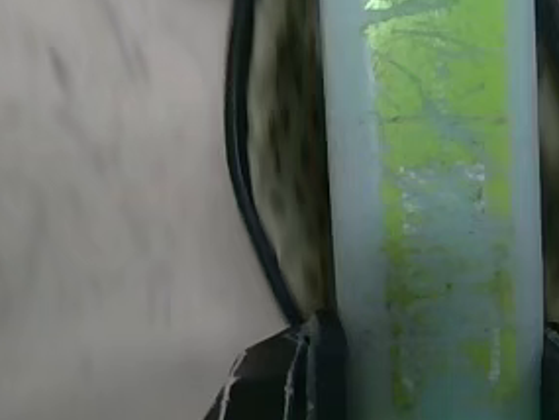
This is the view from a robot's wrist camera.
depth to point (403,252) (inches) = 3.5
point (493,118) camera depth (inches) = 3.4
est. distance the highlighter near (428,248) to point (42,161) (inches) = 4.2
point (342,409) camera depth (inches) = 2.9
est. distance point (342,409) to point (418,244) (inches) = 0.9
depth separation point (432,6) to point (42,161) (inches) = 3.2
